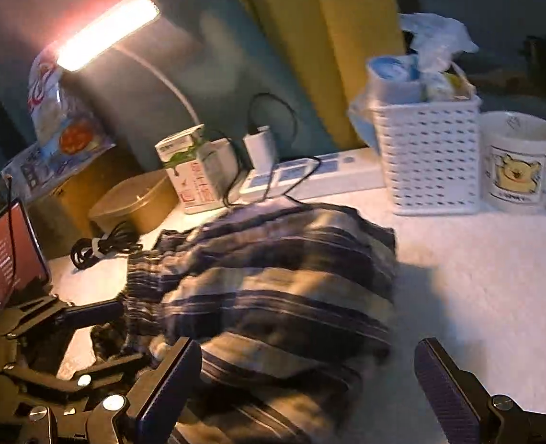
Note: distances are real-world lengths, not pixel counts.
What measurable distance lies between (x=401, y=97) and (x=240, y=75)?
19.6 cm

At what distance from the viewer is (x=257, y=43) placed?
0.939 feet

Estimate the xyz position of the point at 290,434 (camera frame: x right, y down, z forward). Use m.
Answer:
(0.005, 0.090, 0.103)

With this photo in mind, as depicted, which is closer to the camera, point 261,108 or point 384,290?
point 384,290

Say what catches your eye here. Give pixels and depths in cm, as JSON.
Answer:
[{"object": "mug", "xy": [517, 163], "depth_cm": 19.2}, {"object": "white basket", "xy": [430, 159], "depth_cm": 22.8}]

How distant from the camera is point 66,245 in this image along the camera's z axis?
48.3 cm

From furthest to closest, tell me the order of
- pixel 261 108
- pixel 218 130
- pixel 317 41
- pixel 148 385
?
1. pixel 218 130
2. pixel 261 108
3. pixel 317 41
4. pixel 148 385

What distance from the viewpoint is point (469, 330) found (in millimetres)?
156

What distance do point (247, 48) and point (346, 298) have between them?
0.28 meters

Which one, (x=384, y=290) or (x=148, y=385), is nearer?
(x=148, y=385)

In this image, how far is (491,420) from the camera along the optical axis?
0.157 feet

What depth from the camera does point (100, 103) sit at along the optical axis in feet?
1.46

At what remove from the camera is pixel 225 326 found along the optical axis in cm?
14.8

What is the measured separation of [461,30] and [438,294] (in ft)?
0.94

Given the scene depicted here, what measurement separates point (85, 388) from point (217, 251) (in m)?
0.12

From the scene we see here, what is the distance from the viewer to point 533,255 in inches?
6.84

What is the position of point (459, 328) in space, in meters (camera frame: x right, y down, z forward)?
(0.125, 0.069, 0.161)

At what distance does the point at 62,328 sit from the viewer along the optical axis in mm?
183
